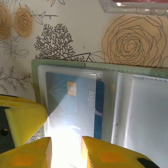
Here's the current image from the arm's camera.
Which ways, and how much each, should the gripper shift so its fingertips land on the wallet seen at (57, 64)? Roughly is fine. For the jaws to reach the wallet seen at (57, 64), they need to travel 8 mm to the left, 38 mm up and 52 mm forward.
